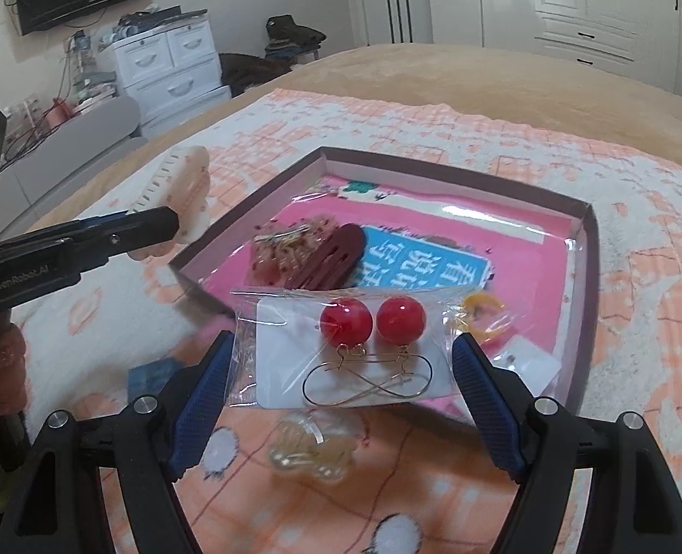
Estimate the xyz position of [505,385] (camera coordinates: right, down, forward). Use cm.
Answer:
(4.4, 3.0, 7.9)

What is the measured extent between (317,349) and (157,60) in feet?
5.313

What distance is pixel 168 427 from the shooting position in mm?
65

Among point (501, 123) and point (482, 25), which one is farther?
point (482, 25)

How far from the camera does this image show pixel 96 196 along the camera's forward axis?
18.92 inches

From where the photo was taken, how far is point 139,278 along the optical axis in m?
0.301

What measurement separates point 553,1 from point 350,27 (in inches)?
79.93

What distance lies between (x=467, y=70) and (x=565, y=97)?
0.314 meters

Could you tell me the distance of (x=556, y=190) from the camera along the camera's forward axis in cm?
30.4

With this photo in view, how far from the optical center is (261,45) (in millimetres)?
1943

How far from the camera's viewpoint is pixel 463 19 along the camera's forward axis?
180.0 cm

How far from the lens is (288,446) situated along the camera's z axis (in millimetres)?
152

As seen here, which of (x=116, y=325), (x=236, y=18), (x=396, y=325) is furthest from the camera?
(x=236, y=18)

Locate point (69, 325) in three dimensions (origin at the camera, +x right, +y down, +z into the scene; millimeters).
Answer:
(-283, 57, 262)

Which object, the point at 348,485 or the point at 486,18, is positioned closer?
the point at 348,485

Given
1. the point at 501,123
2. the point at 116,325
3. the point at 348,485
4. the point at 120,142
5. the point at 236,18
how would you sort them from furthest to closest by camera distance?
the point at 236,18 → the point at 120,142 → the point at 501,123 → the point at 116,325 → the point at 348,485

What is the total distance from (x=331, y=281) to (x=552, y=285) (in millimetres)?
176

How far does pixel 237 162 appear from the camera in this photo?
1.508 ft

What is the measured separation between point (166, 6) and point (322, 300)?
210.1 centimetres

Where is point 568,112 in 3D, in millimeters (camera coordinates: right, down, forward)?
(469, -328, 510)

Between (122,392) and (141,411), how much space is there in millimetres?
192

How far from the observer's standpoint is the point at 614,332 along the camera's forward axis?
0.183 metres

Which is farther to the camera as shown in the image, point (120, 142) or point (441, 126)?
point (120, 142)
